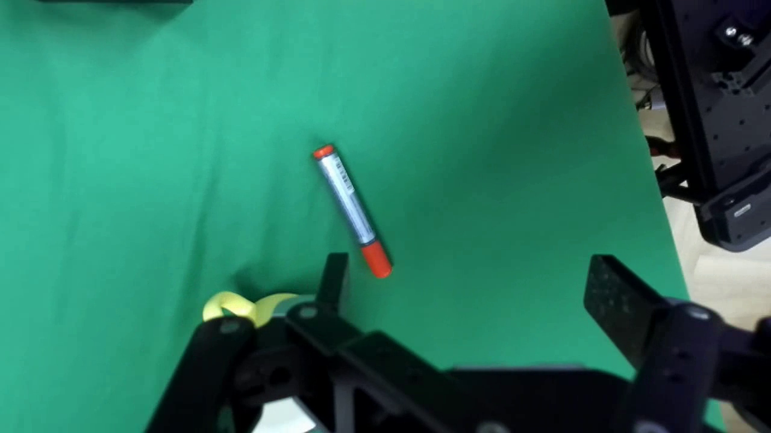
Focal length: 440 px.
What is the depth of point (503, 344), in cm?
45.8
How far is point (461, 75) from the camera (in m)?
0.37
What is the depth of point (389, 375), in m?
0.09
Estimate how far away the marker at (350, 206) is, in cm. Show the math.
Physical span ≈ 12.8 cm
Endpoints: (321, 147), (386, 276)
Span in the image = sqrt((386 - 321)^2 + (276 - 147)^2) = 144 px
Distance from the camera = focal length * physical span / span in the image = 440 * 12.8 / 144 = 39.1 cm
